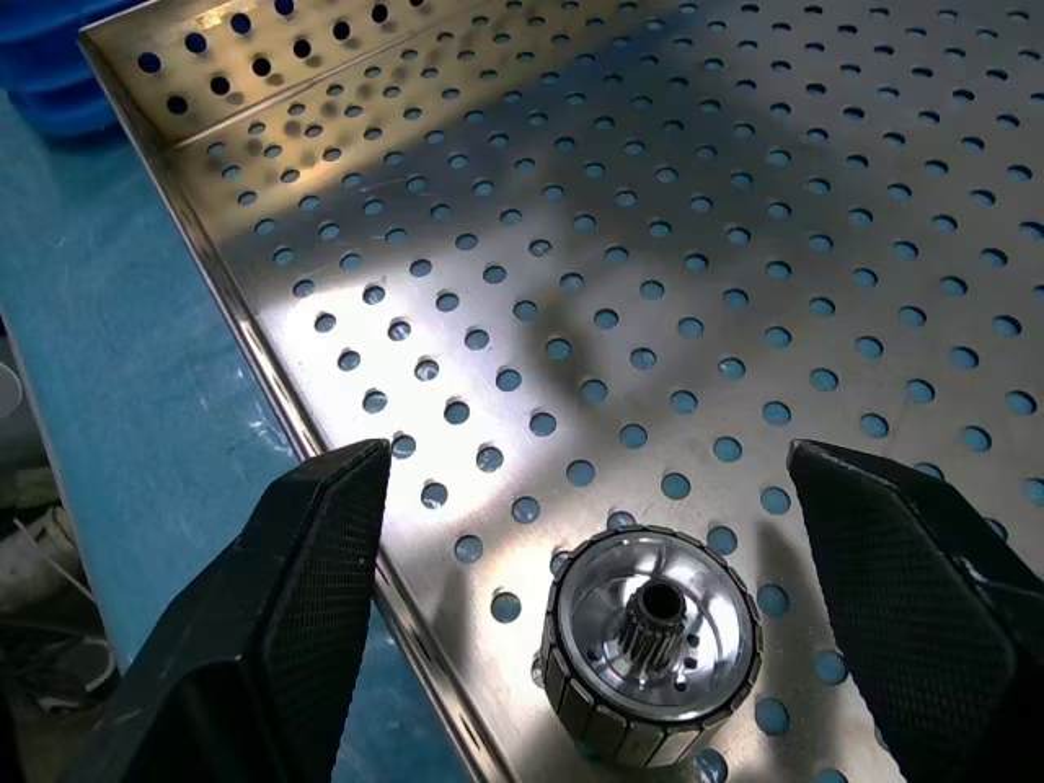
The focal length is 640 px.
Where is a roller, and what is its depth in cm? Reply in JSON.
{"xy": [653, 646], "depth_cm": 9.5}
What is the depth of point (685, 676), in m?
0.095
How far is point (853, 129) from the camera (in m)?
0.187
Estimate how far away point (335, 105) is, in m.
0.207
